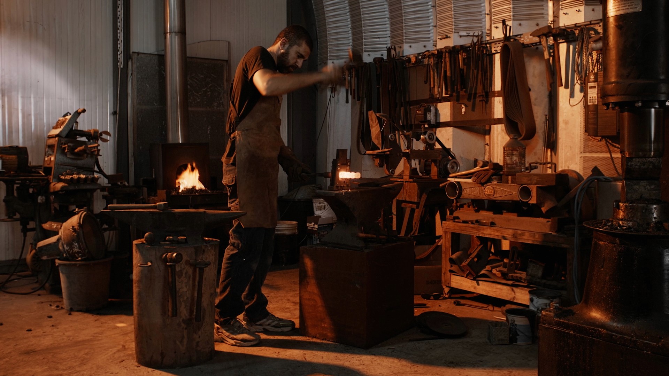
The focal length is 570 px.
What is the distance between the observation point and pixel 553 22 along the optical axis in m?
4.96

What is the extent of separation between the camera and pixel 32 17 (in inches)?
229

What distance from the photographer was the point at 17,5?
5.74 m

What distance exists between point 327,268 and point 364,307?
0.33 meters

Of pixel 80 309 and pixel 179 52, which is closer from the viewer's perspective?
pixel 80 309

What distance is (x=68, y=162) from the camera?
491cm

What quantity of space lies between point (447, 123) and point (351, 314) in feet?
9.77

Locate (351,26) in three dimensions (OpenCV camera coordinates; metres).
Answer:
(0.20, -1.92, 6.71)

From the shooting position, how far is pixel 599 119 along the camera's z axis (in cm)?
440

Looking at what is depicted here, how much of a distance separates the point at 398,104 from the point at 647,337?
4.21 metres

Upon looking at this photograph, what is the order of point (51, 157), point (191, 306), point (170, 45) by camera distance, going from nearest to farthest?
1. point (191, 306)
2. point (51, 157)
3. point (170, 45)

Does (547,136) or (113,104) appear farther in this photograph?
(113,104)

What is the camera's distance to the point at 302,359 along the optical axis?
3123 mm

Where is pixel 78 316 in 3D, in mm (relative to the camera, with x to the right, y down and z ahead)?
(-1845, 929, 4074)

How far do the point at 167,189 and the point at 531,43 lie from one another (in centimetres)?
371

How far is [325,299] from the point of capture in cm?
341

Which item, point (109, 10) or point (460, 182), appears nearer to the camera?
point (460, 182)

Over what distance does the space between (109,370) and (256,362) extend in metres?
0.77

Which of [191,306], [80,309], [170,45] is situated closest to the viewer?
[191,306]

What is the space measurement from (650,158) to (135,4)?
18.6ft

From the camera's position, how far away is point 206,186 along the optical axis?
597 cm

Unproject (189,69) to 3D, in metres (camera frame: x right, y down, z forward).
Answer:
(-1.68, -1.37, 6.54)

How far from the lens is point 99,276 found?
169 inches
